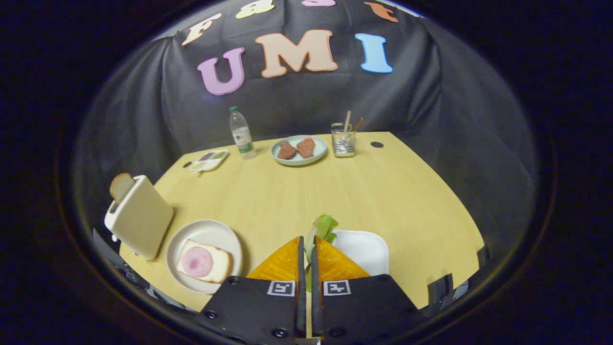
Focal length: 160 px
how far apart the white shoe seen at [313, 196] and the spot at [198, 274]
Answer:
No white shoe in view
For this image, determine the depth of the round plate seen at [203, 231].
Answer:
29.4 cm
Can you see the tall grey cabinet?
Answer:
No
How far does the camera sit from the spot at [290, 224]?
Answer:
34.1 cm
Which object lies further away from the lens, the spot at [229, 210] or the spot at [423, 99]?
Answer:
The spot at [423, 99]
Do you have the table in sight?
Answer:
Yes
